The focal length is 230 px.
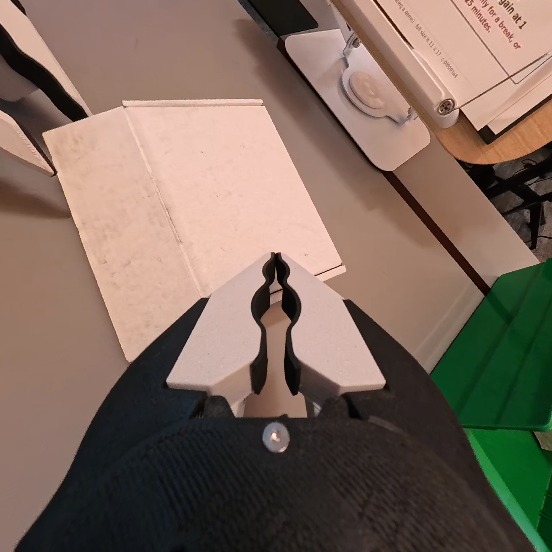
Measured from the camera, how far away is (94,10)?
217 mm

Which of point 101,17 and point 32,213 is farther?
point 101,17

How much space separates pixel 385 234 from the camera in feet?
0.916

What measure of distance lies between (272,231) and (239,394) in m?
0.110

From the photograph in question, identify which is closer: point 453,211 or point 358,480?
point 358,480

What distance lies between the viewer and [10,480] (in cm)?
12.3

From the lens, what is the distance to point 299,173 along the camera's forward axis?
0.841ft

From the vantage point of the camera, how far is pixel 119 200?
0.140 m

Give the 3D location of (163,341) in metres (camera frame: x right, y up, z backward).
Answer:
(-0.037, -0.022, -0.076)

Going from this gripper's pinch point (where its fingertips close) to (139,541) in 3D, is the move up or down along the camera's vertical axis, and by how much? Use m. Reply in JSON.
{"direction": "down", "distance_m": 0.057}

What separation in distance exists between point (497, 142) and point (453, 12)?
0.106 metres

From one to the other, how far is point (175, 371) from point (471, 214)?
0.460 metres

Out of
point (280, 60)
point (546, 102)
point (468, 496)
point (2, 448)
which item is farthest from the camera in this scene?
point (280, 60)

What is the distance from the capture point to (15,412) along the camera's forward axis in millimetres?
130

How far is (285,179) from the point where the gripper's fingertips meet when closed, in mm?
64

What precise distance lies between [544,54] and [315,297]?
0.859 feet

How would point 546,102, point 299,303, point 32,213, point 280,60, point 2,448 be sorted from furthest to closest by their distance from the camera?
point 280,60
point 546,102
point 32,213
point 2,448
point 299,303

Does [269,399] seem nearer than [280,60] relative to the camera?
Yes

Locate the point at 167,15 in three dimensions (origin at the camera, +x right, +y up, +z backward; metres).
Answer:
(-0.116, 0.279, -0.248)

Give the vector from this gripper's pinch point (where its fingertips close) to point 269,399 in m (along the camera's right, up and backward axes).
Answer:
(-0.005, -0.111, -0.028)

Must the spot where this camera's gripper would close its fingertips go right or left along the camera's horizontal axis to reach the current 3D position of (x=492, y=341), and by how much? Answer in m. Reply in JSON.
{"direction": "right", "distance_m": 0.211}

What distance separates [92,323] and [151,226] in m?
0.078

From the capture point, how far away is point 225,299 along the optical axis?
0.094m

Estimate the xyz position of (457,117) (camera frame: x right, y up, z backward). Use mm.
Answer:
(159, 139, -202)

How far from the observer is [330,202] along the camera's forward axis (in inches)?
10.25

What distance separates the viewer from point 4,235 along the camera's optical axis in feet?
0.490

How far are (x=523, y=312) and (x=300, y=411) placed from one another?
0.812 feet
